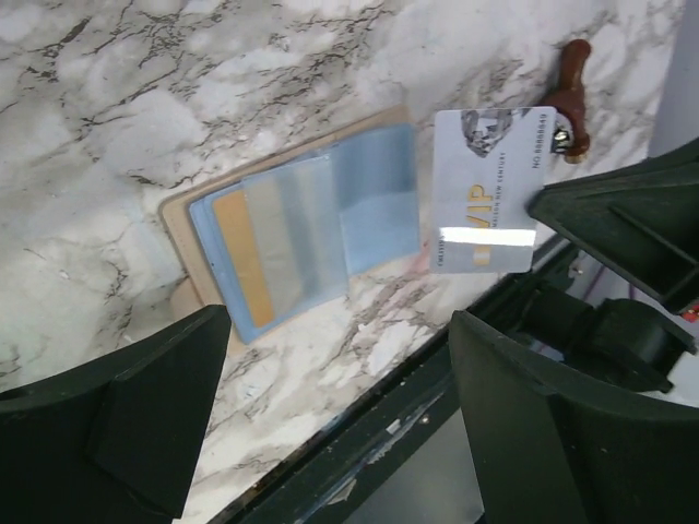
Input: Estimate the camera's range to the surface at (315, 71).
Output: 220 mm
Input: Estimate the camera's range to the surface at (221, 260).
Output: 226 mm
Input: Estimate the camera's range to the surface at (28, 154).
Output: 160 mm
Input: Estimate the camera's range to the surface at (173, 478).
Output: 101 mm
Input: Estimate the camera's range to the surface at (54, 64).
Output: 154 mm
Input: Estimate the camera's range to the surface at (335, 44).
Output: 221 mm
